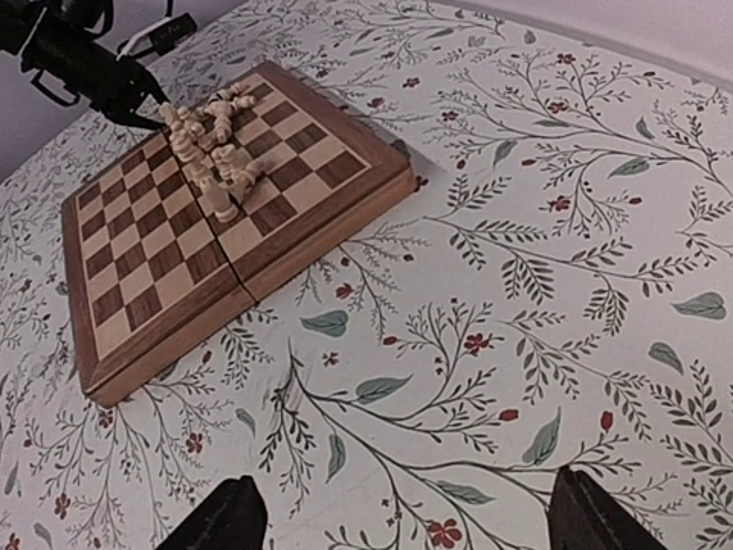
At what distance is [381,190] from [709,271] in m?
0.221

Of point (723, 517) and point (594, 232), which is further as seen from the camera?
point (594, 232)

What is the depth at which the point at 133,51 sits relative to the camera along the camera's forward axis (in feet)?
1.619

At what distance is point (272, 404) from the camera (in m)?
0.303

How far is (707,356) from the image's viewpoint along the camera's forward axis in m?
0.229

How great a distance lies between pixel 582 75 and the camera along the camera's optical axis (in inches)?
15.57

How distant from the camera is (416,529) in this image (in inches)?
9.19

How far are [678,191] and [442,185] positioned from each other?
0.167 m

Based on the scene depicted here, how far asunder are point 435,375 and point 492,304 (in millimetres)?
53

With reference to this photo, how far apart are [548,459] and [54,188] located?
654 mm

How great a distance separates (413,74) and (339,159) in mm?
154

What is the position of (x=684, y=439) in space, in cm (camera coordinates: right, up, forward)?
(15.2, -8.3, 21.2)

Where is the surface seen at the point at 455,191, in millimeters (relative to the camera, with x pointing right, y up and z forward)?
(63, 59, 360)

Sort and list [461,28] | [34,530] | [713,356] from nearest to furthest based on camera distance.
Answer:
[713,356], [34,530], [461,28]

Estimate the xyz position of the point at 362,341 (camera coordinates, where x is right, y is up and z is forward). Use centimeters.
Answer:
(-0.2, -4.0, 31.0)

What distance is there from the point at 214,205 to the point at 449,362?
0.716 feet

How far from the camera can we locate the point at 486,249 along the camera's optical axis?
32.1 centimetres

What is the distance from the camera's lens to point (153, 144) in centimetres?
50.8

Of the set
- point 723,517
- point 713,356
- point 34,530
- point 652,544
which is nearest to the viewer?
point 652,544

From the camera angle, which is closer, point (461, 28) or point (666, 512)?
point (666, 512)

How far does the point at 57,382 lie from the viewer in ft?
1.238

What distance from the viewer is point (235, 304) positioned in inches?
13.67

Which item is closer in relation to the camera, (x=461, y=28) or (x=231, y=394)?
(x=231, y=394)
